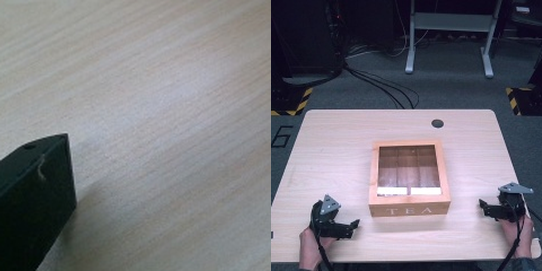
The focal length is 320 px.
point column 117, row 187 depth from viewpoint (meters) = 0.106
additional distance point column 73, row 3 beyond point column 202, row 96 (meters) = 0.030
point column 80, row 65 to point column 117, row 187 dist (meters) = 0.052
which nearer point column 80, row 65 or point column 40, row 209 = point column 40, row 209
